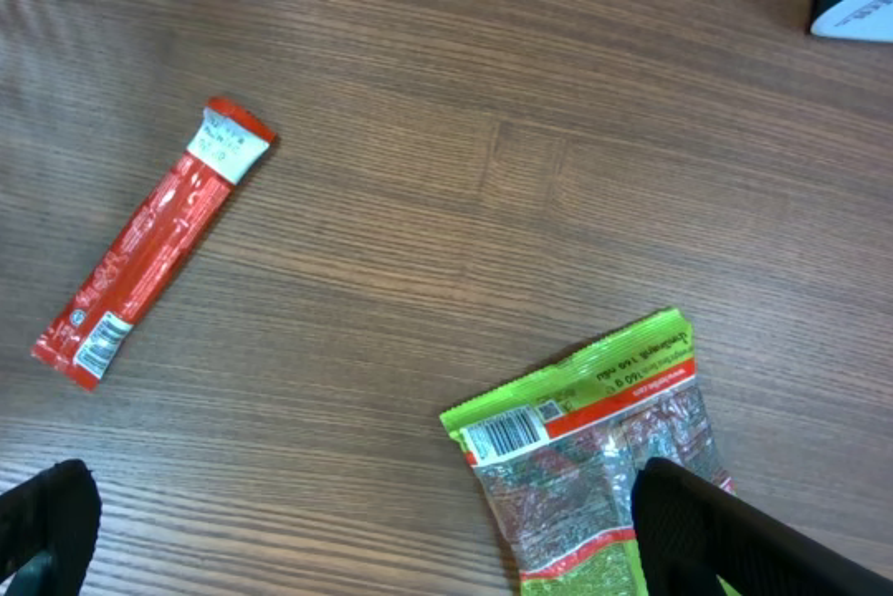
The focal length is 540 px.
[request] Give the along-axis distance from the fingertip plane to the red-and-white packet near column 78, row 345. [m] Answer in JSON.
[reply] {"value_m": 0.147}
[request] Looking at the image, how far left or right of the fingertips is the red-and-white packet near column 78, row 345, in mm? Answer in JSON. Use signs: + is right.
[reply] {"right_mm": -137}
